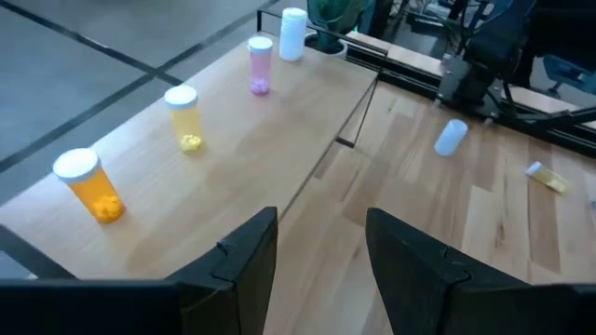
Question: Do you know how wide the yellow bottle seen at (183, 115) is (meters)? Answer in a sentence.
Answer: The width of the yellow bottle seen at (183, 115) is 0.024 meters.

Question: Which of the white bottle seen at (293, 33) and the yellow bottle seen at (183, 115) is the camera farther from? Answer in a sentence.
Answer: Of the white bottle seen at (293, 33) and the yellow bottle seen at (183, 115), the more remote from the camera is the white bottle.

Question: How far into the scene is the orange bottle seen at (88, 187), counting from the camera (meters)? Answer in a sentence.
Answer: Seen from the camera, the orange bottle seen at (88, 187) lies at a depth of 0.205 meters.

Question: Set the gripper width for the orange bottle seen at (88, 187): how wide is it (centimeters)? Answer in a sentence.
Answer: The estimated width of the orange bottle seen at (88, 187) is 2.5 centimeters.

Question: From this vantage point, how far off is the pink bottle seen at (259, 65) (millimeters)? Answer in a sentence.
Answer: The depth of the pink bottle seen at (259, 65) is 339 millimeters.

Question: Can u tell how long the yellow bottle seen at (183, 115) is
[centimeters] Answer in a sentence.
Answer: The actual length of the yellow bottle seen at (183, 115) is close to 6.3 centimeters.

